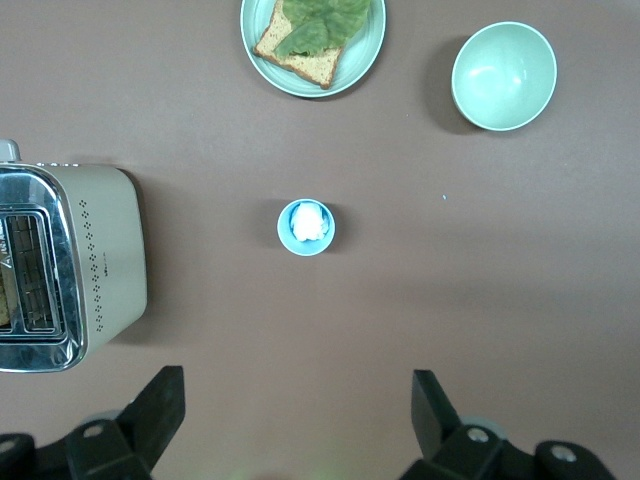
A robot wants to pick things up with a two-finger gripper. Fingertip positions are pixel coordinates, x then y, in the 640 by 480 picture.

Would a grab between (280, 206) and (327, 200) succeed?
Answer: Yes

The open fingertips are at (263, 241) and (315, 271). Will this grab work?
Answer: No

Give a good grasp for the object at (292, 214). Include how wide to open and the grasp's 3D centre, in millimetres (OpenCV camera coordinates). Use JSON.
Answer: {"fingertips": [[282, 209], [333, 239]], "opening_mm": 90, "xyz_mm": [-23, -30, 591]}

